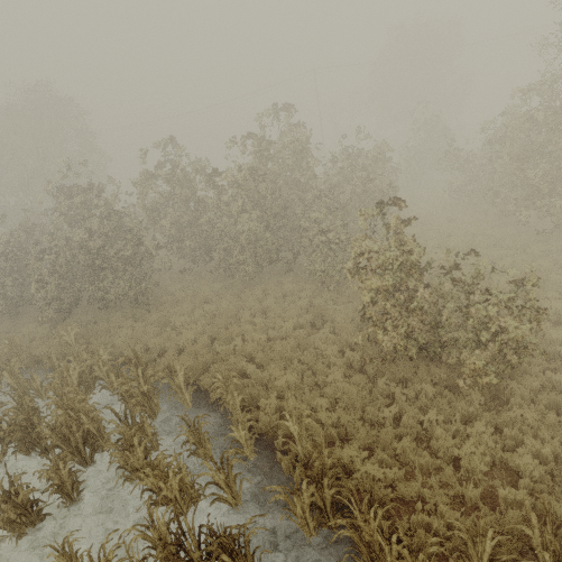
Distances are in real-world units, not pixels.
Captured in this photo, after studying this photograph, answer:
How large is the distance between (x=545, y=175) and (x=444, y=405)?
12068mm

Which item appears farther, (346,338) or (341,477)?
(346,338)

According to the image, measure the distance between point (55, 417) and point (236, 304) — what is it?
760cm

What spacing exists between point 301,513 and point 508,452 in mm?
4120

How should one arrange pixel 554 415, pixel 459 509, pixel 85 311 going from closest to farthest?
pixel 459 509, pixel 554 415, pixel 85 311

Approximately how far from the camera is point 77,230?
53.6 ft

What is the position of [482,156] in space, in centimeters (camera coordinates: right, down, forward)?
(1143, -716, 2046)

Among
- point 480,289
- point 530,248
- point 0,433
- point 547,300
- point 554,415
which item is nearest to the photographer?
point 554,415

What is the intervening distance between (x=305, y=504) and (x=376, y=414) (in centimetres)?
305

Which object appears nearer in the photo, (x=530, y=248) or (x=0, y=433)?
(x=0, y=433)

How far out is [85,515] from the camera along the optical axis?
8.31 m

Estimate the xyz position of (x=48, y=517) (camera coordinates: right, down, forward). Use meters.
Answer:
(-5.37, 5.41, 8.46)

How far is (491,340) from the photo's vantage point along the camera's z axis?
28.1 ft

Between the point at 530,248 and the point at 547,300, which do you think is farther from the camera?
the point at 530,248

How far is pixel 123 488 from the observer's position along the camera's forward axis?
869 centimetres

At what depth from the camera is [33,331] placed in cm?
1578

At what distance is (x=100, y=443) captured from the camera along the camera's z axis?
9.33m

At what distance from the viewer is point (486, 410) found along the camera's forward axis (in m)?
8.46

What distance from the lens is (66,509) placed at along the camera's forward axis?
8536 millimetres

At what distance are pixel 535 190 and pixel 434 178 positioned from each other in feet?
48.9

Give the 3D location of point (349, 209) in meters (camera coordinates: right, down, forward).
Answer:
(3.19, -3.44, 16.86)
